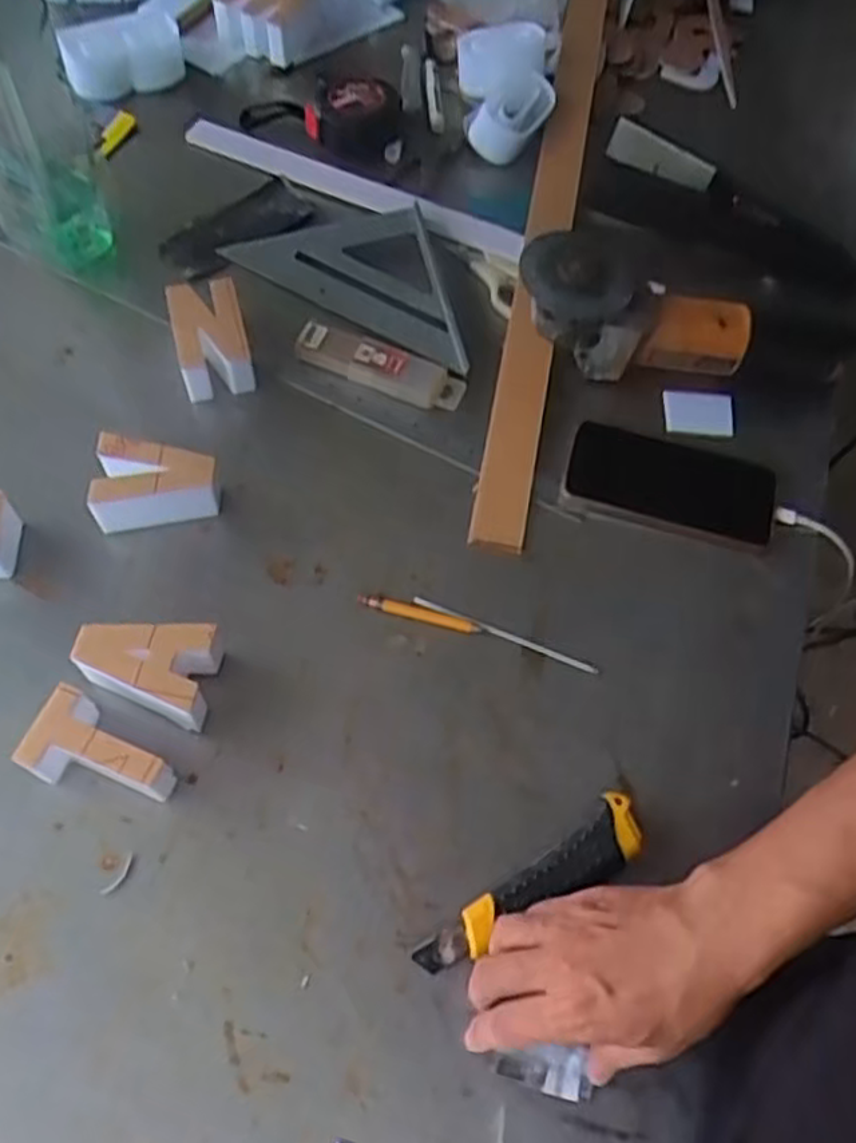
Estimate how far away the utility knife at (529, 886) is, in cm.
52.9
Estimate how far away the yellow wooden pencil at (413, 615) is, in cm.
61.9
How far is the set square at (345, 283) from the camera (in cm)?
75.8
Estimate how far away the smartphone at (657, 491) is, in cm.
67.2
